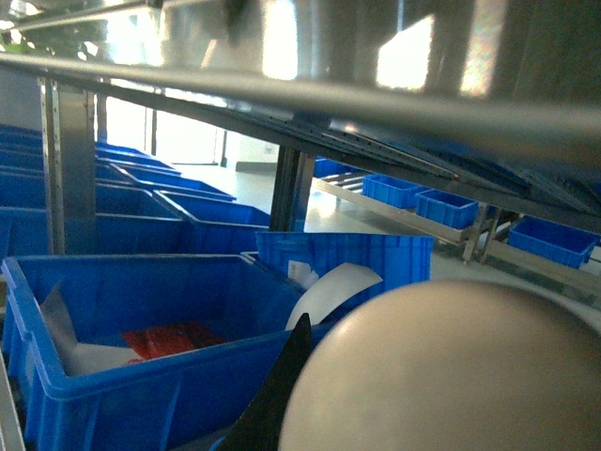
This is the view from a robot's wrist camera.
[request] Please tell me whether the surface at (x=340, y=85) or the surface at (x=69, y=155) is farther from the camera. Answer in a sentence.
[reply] Between the surface at (x=340, y=85) and the surface at (x=69, y=155), the one lying at greater depth is the surface at (x=69, y=155).
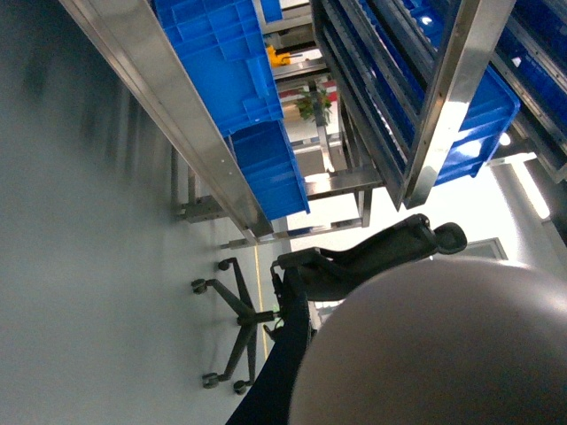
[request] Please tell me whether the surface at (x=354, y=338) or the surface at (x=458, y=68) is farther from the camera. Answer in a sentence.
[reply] Between the surface at (x=354, y=338) and the surface at (x=458, y=68), the one lying at greater depth is the surface at (x=458, y=68).
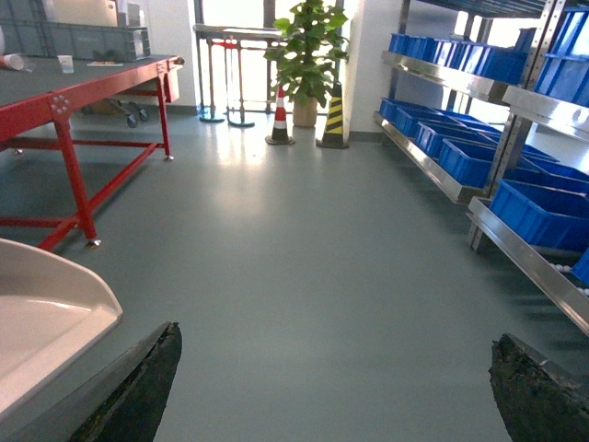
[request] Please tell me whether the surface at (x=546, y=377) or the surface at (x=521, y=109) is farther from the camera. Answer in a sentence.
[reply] Between the surface at (x=546, y=377) and the surface at (x=521, y=109), the one lying at greater depth is the surface at (x=521, y=109).
